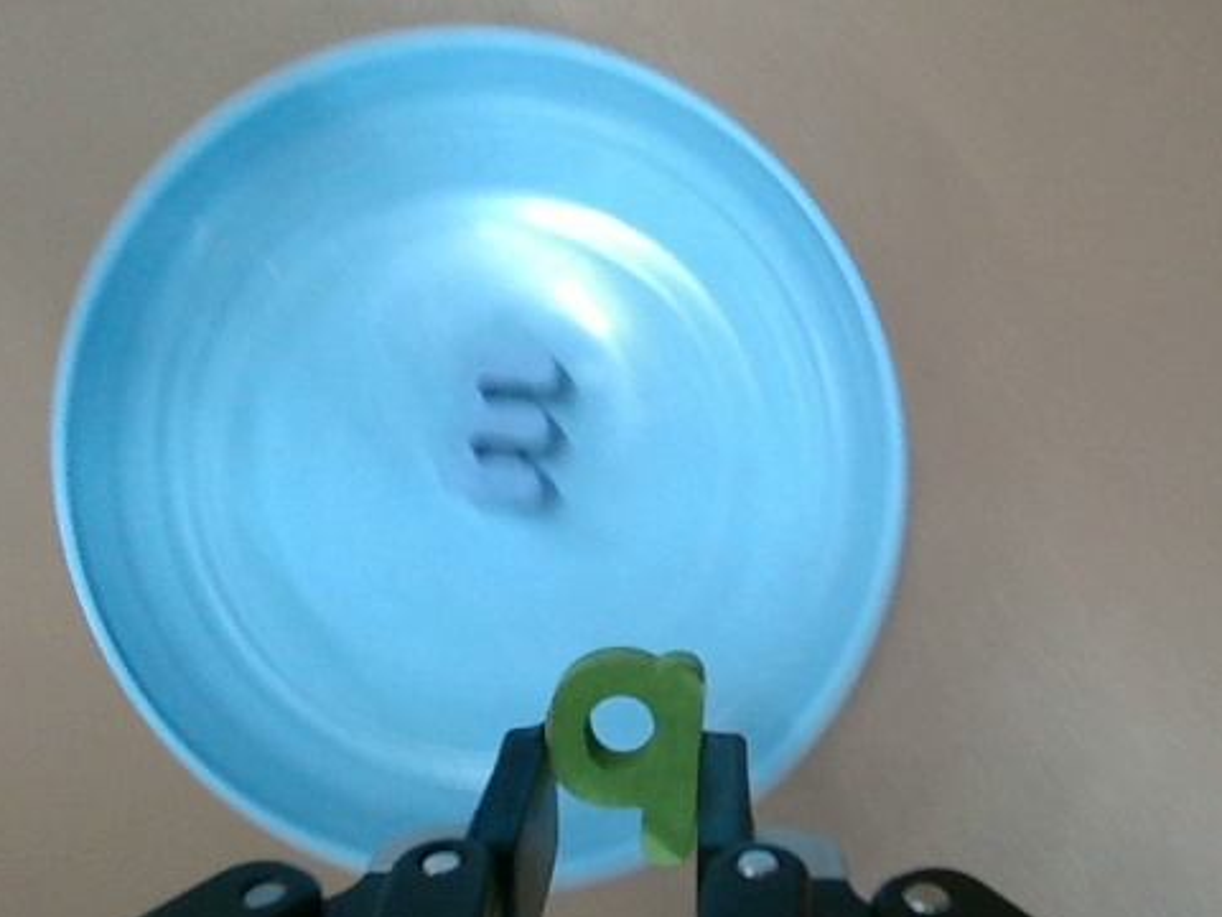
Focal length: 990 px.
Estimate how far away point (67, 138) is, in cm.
25.3
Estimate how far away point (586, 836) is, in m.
0.241
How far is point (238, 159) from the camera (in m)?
0.231
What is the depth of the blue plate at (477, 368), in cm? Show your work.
Real span: about 19.8 cm
Edges: (60, 509), (886, 352)
Span in pixels = sqrt((886 - 60)^2 + (509 - 352)^2) = 841 px
Depth = focal length * real span / span in pixels = 990 * 19.8 / 841 = 23.3 cm
